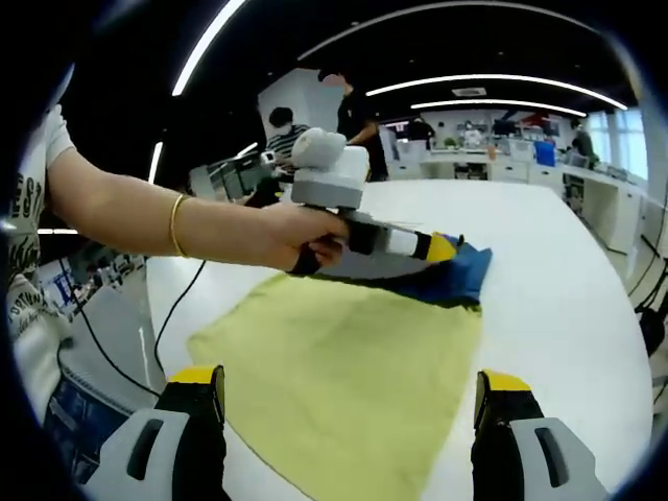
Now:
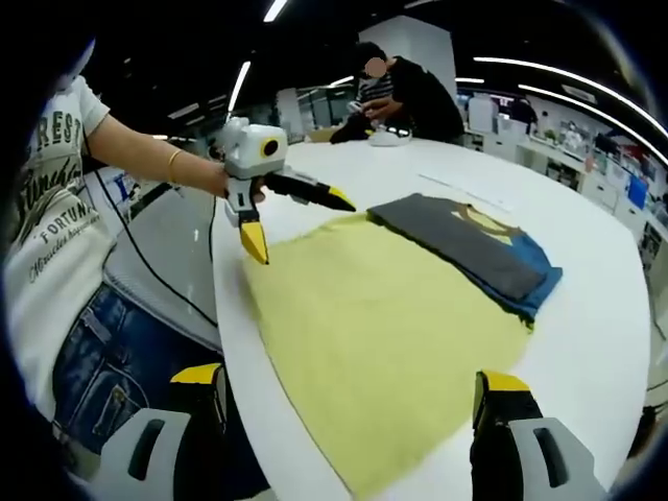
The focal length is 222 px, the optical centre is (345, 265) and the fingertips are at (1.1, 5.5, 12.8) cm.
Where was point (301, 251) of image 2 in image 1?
[235, 322]
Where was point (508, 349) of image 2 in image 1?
[462, 339]
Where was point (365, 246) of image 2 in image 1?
[296, 299]
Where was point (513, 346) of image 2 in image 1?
[466, 334]
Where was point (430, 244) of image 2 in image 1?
[356, 277]
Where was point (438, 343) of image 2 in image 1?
[391, 362]
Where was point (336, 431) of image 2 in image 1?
[322, 477]
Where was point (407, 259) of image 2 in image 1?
[337, 298]
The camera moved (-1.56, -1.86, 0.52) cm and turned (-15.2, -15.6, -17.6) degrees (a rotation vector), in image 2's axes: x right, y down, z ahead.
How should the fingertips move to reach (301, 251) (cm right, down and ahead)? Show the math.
Same point in image 1: (235, 322)
Lens distortion: too large to triangulate
Estimated depth ≈ 34.8 cm
Right of the camera ≈ -7.0 cm
Down from the camera ≈ -2.4 cm
Offset = (right, down, depth) - fingertips = (-7.0, -2.4, 34.8) - (1.1, 5.5, 12.8) = (-8.1, -7.9, 22.0) cm
Would closing now pinch that exact spot? no
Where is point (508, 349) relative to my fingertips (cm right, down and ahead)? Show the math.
Same point in image 1: (462, 339)
Lens distortion: too large to triangulate
Estimated depth ≈ 16.8 cm
Right of the camera ≈ 16.6 cm
Down from the camera ≈ 8.4 cm
Offset = (right, down, depth) - fingertips = (16.6, 8.4, 16.8) - (1.1, 5.5, 12.8) = (15.5, 2.9, 4.0) cm
Would closing now pinch that exact spot? no
